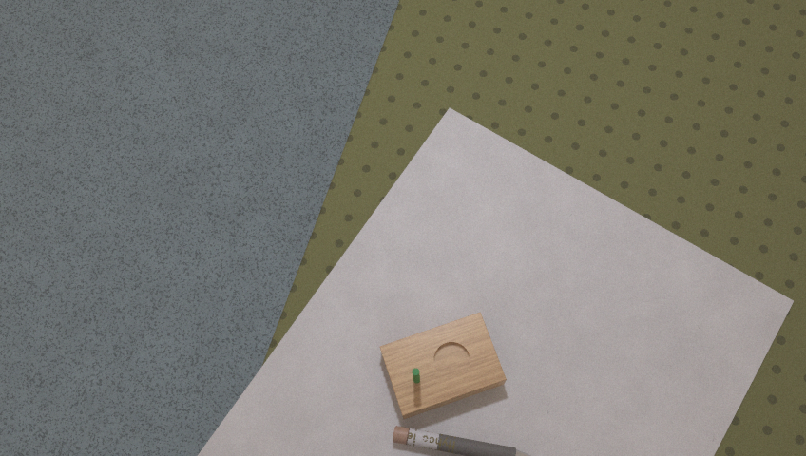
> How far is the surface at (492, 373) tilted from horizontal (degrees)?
0
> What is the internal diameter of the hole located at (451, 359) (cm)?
3
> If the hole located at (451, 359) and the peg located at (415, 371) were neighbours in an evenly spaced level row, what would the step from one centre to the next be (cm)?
4
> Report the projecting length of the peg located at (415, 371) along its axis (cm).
4
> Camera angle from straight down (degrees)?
21
